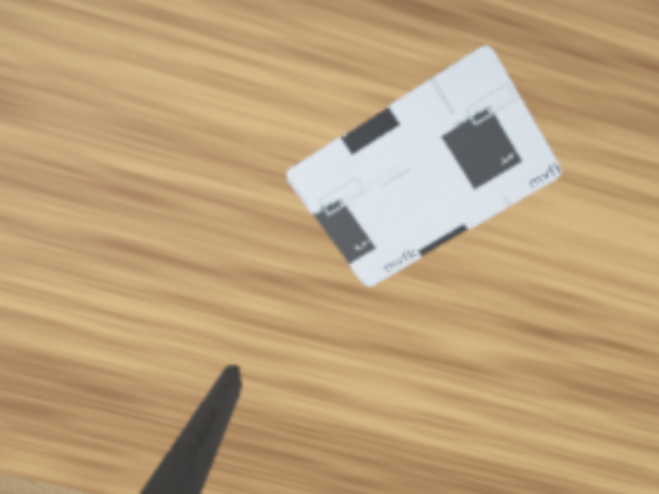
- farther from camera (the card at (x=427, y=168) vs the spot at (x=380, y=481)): The spot at (x=380, y=481).
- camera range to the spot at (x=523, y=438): 0.27 m.
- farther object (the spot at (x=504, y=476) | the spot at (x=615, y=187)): The spot at (x=504, y=476).
